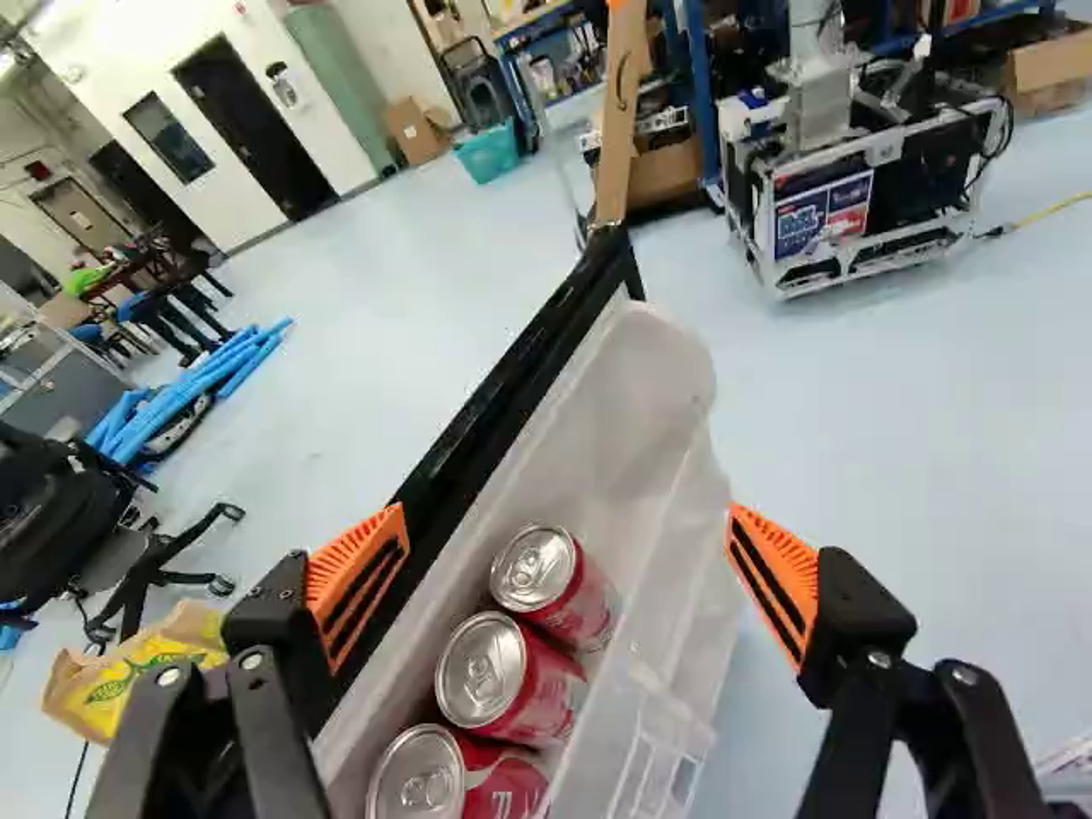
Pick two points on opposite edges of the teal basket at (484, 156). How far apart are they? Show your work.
Real span ≈ 49.7 cm
Edges: (464, 167), (515, 142)
Apparent span = √((515 - 464)² + (167 - 142)²) = 57 px
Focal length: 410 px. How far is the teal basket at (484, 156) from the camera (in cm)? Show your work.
Distance from the camera = focal length × real span / apparent span = 410 × 49.7 / 57 = 357.5 cm
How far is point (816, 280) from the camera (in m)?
1.26
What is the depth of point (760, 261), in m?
1.30
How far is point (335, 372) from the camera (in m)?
2.29
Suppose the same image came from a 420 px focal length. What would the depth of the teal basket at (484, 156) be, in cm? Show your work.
Distance from the camera = focal length × real span / apparent span = 420 × 49.7 / 57 = 366.2 cm
